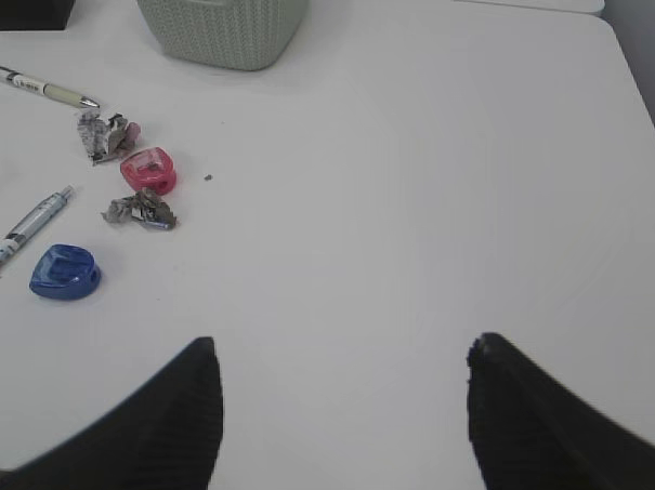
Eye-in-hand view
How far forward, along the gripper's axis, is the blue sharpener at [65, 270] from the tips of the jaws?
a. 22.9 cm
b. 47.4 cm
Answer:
a. 22.9 cm
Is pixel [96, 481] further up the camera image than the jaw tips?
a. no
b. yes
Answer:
a. no
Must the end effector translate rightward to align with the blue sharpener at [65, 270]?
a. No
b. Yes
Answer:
a. No
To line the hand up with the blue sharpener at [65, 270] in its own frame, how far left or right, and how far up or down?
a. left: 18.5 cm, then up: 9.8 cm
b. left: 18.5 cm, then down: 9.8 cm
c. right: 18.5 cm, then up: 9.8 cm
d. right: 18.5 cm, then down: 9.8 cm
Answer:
b. left: 18.5 cm, then down: 9.8 cm
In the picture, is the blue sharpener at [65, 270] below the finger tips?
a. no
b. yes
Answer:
a. no
